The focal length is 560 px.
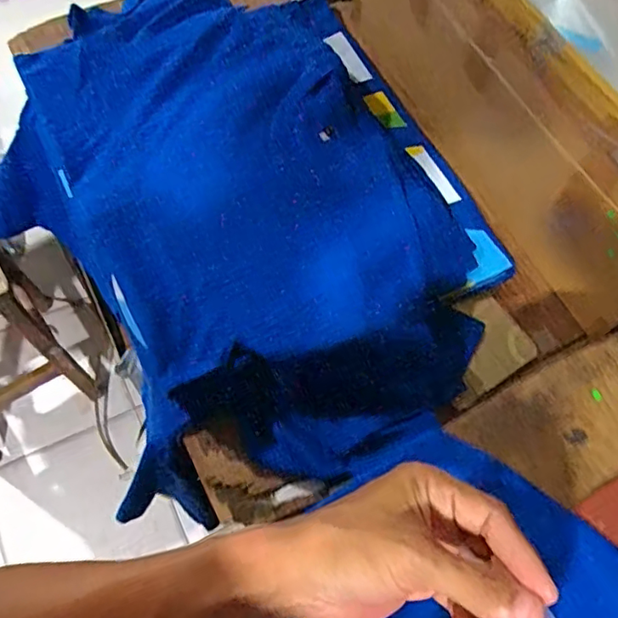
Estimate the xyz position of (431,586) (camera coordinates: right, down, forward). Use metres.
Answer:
(0.054, 0.122, 0.232)

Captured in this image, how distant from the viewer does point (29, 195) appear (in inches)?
37.11

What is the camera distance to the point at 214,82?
2.554 ft

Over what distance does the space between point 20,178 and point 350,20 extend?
585 mm

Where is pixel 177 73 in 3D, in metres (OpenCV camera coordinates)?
(-0.174, -0.309, 0.777)

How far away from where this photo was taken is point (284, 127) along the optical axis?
817 millimetres

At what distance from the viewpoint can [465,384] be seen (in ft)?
2.091

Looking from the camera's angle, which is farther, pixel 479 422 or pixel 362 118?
pixel 362 118

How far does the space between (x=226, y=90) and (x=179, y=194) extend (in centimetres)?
19.1

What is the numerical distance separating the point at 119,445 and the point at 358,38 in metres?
1.133

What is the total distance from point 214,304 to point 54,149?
14.13 inches

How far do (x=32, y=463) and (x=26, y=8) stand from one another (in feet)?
3.856

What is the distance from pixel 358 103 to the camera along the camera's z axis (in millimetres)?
811

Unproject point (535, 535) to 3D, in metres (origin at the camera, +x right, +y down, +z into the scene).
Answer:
(0.172, 0.172, 0.401)

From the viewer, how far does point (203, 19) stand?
0.785m

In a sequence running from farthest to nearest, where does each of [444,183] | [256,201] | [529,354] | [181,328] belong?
[181,328]
[256,201]
[444,183]
[529,354]

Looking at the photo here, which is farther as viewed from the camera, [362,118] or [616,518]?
[362,118]

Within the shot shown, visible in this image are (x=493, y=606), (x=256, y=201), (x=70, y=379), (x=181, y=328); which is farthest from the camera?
(x=70, y=379)

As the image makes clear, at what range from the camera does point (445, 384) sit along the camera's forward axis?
63.2cm

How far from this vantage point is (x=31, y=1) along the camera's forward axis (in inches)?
57.98

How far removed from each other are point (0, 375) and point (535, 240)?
1.539 m

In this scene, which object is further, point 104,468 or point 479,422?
point 104,468

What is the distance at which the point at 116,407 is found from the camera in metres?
1.485
